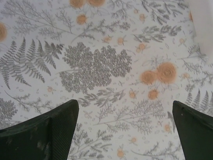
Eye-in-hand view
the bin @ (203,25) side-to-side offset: 153 mm right
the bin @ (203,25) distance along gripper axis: 199 mm
